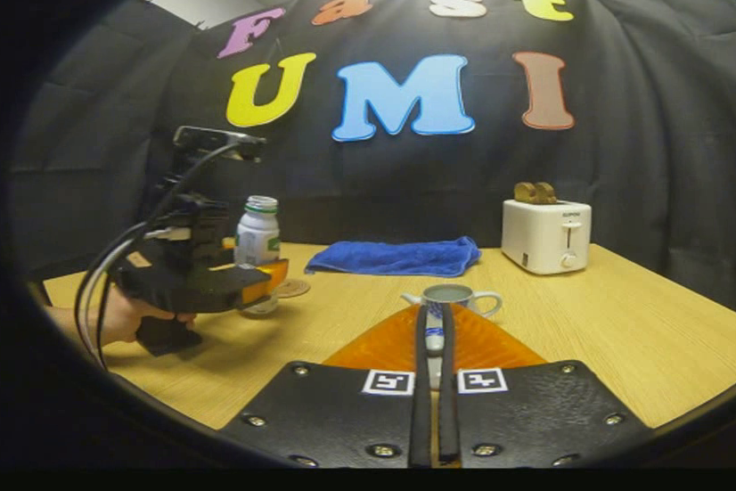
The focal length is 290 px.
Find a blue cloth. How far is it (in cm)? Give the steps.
Location: (428, 259)
Opposite edges: (309, 262), (479, 256)
Apparent size = √((479 − 309)² + (262 − 256)²) = 170 px
Real size ≈ 34.1 cm
Depth = focal length × real size / apparent size = 290 × 34.1 / 170 = 58.2 cm
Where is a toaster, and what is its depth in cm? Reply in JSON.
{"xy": [546, 230], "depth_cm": 45.5}
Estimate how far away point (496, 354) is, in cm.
9.2
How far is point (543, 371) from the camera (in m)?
0.071
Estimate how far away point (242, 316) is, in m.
0.329
